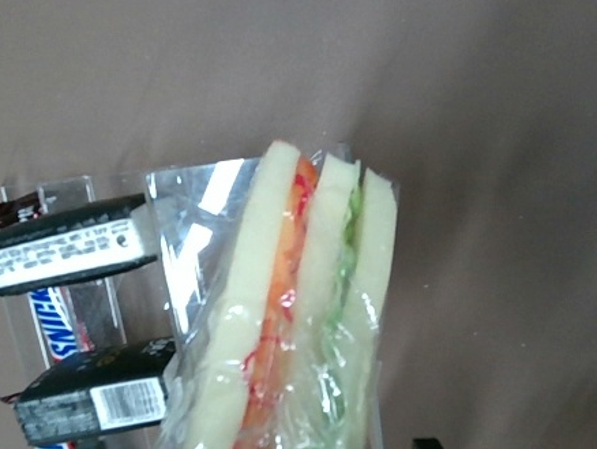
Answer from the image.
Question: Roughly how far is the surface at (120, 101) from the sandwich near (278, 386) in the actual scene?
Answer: 26.9 cm

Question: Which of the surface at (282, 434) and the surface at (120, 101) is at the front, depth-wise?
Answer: The surface at (282, 434)

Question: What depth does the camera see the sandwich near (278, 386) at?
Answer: 13.8 cm

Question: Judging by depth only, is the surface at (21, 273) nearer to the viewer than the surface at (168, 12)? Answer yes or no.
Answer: Yes

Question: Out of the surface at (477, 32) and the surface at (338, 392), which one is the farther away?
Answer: The surface at (477, 32)

